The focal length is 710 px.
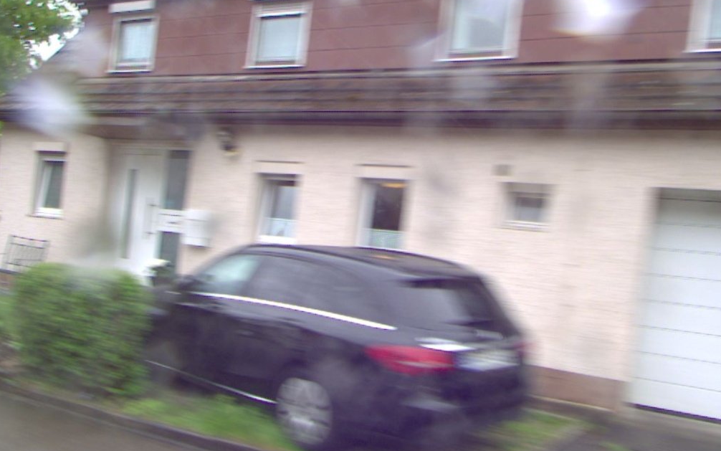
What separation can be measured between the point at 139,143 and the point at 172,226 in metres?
1.30

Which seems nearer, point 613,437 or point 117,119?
point 613,437

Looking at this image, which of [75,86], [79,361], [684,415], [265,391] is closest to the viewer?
[265,391]

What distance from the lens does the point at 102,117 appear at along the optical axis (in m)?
10.5

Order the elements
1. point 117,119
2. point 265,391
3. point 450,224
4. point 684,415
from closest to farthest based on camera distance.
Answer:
point 265,391 → point 684,415 → point 450,224 → point 117,119

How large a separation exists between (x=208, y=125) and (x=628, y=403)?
6435mm

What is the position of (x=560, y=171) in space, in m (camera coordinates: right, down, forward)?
(2.11, -0.53, 7.49)

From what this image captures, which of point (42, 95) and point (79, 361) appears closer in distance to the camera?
point (79, 361)

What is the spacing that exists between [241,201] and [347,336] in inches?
200

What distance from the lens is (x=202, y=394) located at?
21.8ft

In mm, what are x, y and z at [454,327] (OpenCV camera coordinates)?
(640, 668, 4773)

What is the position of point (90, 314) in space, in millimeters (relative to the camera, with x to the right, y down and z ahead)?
(-2276, 727, 5958)

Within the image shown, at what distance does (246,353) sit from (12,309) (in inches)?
97.0

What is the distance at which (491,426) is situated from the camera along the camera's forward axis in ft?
16.0

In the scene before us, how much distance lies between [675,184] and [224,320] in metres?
4.49

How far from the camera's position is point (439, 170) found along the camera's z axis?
820 centimetres

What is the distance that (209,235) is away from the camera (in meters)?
9.76

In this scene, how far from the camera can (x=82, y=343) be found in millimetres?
5954

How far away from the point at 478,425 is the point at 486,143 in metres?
3.90

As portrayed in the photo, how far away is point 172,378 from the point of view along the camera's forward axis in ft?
23.1

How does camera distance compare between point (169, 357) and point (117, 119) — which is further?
point (117, 119)

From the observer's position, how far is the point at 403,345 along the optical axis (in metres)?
4.76

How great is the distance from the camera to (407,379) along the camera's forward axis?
14.9 feet
